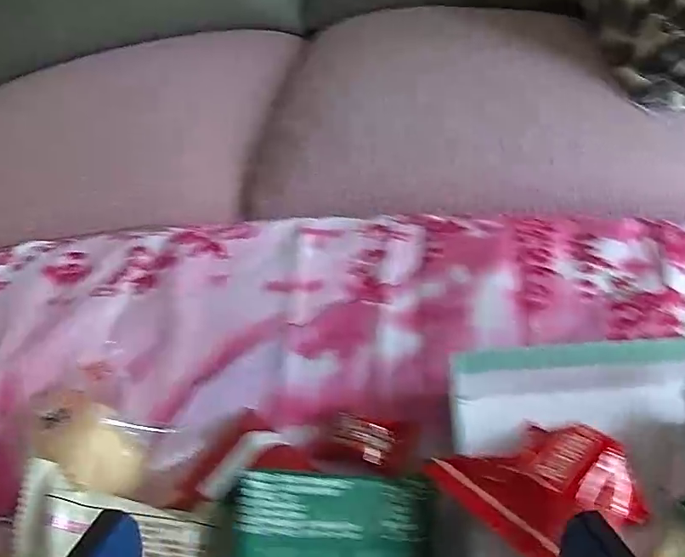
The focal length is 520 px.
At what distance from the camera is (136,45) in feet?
2.566

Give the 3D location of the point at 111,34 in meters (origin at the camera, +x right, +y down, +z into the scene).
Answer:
(-0.393, -0.441, 0.778)

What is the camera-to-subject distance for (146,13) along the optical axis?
0.771m

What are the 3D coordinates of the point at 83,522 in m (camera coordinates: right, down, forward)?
(-0.088, 0.078, 0.145)

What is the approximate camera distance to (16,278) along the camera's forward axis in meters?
0.331

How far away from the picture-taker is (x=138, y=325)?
0.283 m

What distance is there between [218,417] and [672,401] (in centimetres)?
22.3

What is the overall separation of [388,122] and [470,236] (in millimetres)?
171

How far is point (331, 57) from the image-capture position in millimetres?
623

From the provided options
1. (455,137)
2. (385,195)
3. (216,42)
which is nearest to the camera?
(385,195)

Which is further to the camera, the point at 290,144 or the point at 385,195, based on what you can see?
the point at 290,144

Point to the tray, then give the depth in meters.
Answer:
(655, 351), 0.214 meters

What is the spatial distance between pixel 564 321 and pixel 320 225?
0.165 m

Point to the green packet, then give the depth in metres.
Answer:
[328,529], 0.157 metres

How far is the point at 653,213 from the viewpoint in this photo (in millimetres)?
332

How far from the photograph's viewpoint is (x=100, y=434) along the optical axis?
0.188 metres

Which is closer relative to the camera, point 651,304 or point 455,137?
point 651,304

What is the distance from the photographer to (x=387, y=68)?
0.534m

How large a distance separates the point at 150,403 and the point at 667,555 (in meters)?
0.241
